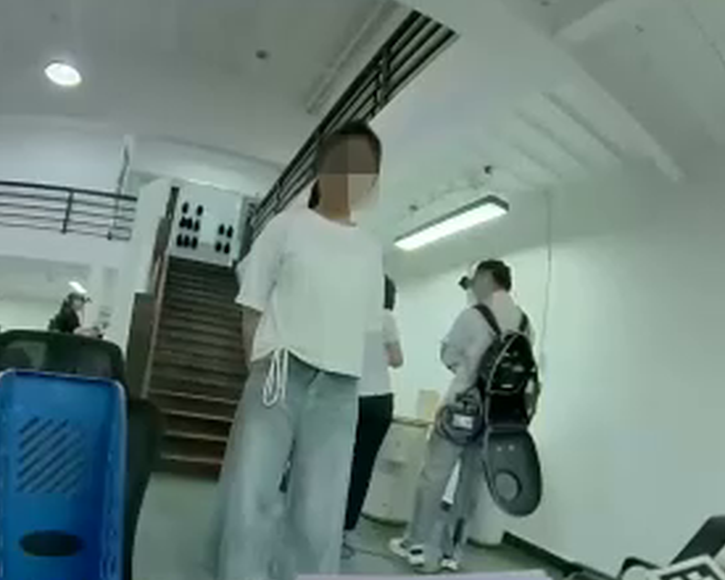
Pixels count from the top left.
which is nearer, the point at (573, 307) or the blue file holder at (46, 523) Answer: blue file holder at (46, 523)
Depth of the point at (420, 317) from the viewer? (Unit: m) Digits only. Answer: 4.11
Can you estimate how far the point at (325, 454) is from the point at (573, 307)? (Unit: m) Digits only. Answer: 2.31
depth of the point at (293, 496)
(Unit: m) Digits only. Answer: 1.05
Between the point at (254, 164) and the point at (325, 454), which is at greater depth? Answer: point at (254, 164)
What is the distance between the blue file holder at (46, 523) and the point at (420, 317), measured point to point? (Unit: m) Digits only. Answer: 4.00
